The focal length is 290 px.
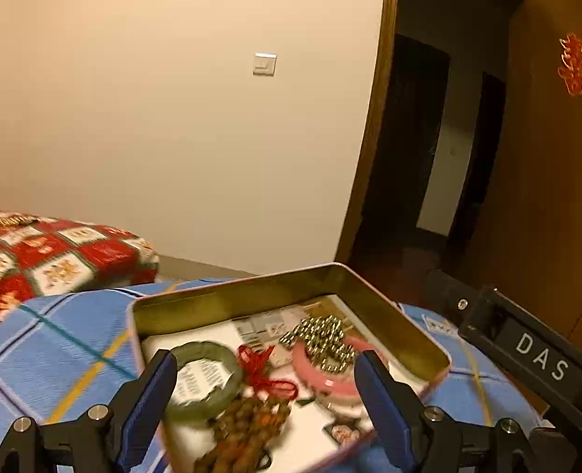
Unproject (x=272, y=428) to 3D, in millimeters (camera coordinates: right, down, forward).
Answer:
(-8, 104, 132)

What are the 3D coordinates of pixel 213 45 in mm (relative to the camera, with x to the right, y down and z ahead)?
(-300, -831, 1006)

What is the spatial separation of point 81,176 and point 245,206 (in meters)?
0.921

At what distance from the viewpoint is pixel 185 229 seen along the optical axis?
4.285ft

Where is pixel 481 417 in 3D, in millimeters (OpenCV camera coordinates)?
(170, 144, 170)

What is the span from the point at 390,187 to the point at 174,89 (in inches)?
87.92

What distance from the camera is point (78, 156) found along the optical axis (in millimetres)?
1174

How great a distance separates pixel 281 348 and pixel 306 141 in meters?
1.045

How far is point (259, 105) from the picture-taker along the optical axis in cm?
110.1

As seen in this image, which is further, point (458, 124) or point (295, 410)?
point (458, 124)

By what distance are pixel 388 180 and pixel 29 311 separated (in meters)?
2.880

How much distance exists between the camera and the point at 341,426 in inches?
6.38

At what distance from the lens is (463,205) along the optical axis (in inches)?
107.06

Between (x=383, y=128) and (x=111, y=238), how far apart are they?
8.663 ft

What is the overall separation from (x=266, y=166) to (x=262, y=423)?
1133mm

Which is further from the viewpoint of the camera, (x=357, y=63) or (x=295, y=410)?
(x=357, y=63)

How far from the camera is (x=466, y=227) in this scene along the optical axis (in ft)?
9.149

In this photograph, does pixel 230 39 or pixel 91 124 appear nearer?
pixel 230 39

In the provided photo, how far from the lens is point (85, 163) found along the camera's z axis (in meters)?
1.185

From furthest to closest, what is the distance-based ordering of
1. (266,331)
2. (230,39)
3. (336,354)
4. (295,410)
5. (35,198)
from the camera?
(35,198)
(230,39)
(266,331)
(336,354)
(295,410)

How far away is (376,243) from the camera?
8.272 feet

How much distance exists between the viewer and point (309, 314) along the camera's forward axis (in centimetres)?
26.7

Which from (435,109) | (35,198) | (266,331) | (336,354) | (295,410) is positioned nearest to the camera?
(295,410)
